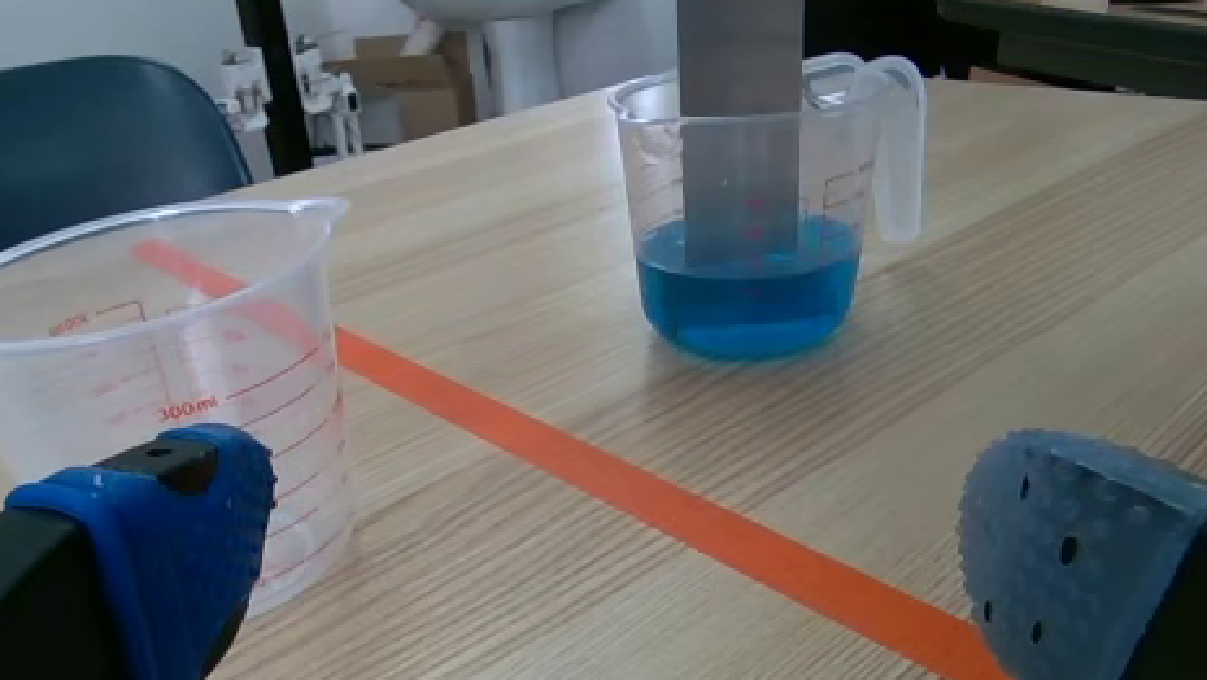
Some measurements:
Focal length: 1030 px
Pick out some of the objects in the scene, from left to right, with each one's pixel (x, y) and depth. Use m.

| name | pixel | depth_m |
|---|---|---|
| cardboard box | [434, 92] | 2.498 |
| clear plastic measuring cup | [746, 229] | 0.329 |

